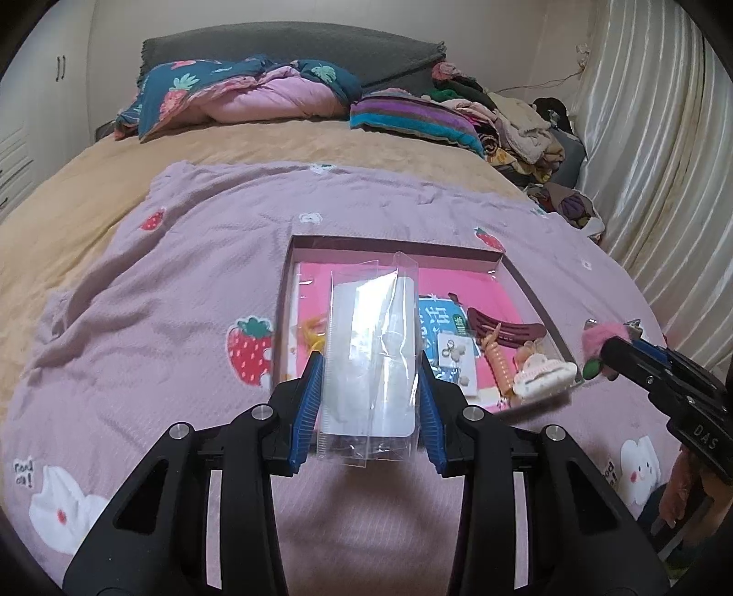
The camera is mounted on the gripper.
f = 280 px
What depth does the camera see point [225, 328] at, in centimeters? No need to be exact. Format: JSON
=> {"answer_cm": 24}
What depth does the camera see point [544, 334] at, in centimeters? No need to be exact. Format: JSON
=> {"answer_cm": 28}
What depth does the camera see point [315, 219] at, in centimeters? No need to be exact. Format: JSON
=> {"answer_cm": 40}
What depth does the camera see point [279, 499] at, in centimeters? No need to be exact. Format: JSON
=> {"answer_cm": 15}
What depth does the camera see point [406, 514] at, in centimeters? No need to be exact. Format: JSON
=> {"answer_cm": 16}
What depth does the camera see point [569, 367] at, in centimeters? No need to be exact. Format: JSON
=> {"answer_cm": 22}
How far is point [488, 260] from where the picture was taken, in centimeters? No need to be exact. Format: JSON
=> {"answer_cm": 39}
